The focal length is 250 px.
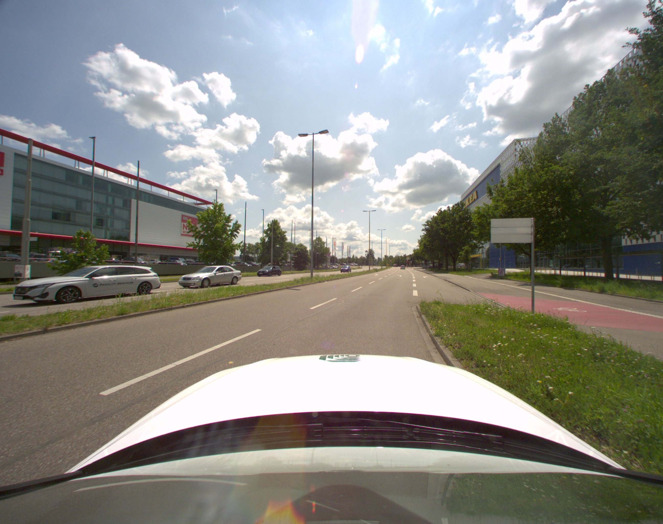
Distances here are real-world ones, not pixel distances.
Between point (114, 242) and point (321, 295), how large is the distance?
274 feet

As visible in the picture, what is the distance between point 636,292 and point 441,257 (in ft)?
224

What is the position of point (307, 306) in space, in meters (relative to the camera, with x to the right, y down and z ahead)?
(-1.06, 1.67, 9.20)

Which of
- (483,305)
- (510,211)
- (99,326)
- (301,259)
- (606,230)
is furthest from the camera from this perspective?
(301,259)

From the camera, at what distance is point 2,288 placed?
14911 millimetres

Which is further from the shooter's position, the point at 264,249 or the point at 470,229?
the point at 470,229

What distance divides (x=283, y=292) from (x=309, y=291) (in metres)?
1.45

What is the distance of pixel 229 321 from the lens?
242 inches

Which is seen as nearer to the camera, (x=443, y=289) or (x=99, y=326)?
(x=99, y=326)

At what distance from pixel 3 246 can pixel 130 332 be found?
3261 inches

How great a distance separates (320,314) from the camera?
7.53 meters

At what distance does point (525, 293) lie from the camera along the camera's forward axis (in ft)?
45.5

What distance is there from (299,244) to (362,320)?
57847 millimetres

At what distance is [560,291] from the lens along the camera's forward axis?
47.6ft

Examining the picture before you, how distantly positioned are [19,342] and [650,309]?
16977mm

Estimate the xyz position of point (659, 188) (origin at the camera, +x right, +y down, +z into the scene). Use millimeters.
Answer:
(13995, -3069, 10751)

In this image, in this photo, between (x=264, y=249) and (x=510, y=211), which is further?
(x=264, y=249)

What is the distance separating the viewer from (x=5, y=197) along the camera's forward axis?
5362cm

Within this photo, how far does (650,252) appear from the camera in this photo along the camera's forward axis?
24300 mm

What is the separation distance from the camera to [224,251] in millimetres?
34666

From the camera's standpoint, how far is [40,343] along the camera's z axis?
14.4 feet

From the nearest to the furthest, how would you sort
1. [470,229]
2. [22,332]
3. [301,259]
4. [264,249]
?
[22,332] → [264,249] → [470,229] → [301,259]

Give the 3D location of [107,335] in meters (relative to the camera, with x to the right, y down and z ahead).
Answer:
(-4.53, 1.46, 4.92)
